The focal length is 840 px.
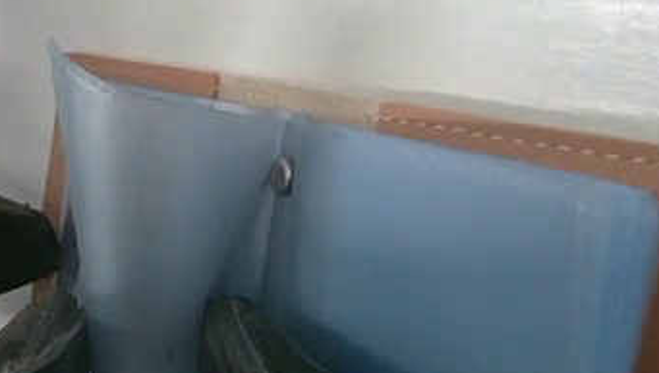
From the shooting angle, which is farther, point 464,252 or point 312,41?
point 312,41

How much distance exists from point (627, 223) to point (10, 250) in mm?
133

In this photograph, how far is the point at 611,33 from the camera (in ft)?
0.382

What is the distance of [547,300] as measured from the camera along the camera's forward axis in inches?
4.50

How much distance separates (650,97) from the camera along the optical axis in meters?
0.113

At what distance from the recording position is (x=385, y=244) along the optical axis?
0.130 meters

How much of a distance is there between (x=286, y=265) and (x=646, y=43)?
0.062 meters

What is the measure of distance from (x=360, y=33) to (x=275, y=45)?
1.9 centimetres

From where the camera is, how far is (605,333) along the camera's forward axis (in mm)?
110

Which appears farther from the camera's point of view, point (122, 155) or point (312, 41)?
point (312, 41)

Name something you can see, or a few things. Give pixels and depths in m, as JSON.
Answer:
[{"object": "single pale blue sleeve", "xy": [145, 236], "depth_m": 0.125}]

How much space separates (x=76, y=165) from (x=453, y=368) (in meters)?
0.063

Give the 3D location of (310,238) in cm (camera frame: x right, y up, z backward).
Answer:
(-0.4, -0.9, -13.9)

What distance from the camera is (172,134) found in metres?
0.123

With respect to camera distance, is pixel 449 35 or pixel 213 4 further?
pixel 213 4

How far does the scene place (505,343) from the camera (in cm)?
11.8

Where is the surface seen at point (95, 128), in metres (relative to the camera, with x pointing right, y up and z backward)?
(-0.035, 0.009, -0.121)

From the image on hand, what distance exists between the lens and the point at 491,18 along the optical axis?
5.01 inches
